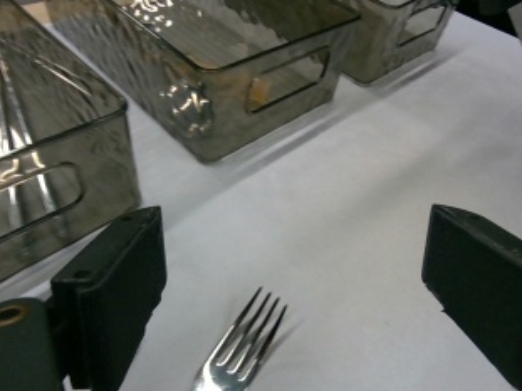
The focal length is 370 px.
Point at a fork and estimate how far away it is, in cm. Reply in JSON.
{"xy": [242, 356], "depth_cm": 18.3}
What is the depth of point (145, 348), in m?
0.180
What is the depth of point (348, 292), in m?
0.213
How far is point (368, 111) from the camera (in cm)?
33.1
